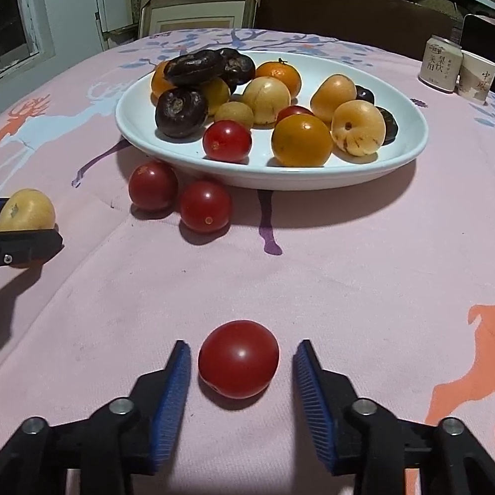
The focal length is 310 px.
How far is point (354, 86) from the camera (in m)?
0.20
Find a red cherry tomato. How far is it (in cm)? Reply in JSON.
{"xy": [238, 358], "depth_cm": 10.4}
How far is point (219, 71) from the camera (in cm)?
19.4
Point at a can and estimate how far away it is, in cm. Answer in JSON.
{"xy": [440, 67], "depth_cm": 32.9}
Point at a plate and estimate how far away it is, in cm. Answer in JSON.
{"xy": [263, 173], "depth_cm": 14.7}
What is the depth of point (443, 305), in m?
0.14
